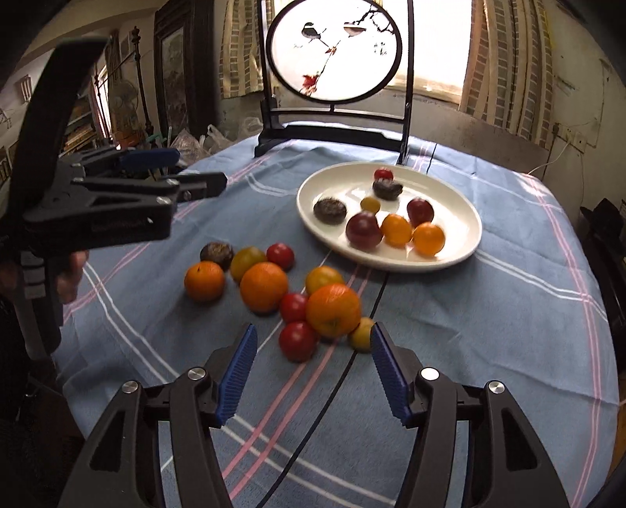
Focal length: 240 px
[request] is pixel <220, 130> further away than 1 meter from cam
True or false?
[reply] True
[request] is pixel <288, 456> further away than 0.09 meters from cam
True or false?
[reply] True
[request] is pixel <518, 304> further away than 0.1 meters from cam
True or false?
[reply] True
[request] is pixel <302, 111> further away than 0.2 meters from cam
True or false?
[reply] True
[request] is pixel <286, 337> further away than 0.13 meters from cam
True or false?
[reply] True
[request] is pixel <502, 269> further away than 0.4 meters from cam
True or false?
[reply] False
